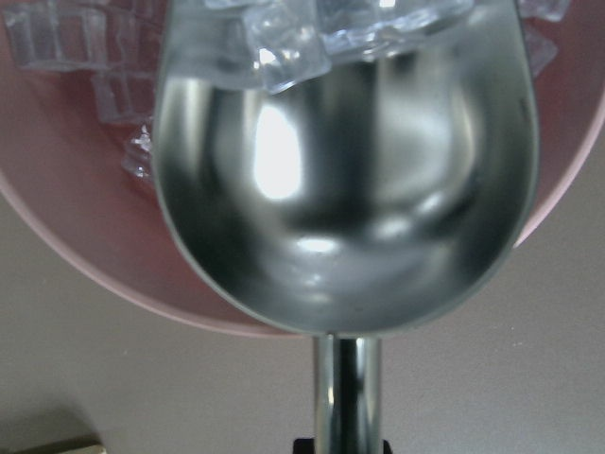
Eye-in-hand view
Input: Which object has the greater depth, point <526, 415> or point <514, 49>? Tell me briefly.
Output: I'd go with point <526, 415>.
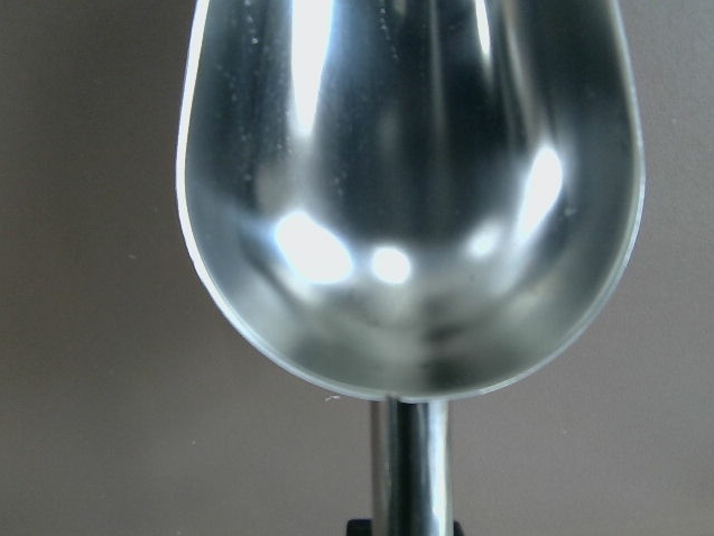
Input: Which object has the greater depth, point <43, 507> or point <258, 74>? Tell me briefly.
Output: I'd go with point <43, 507>.
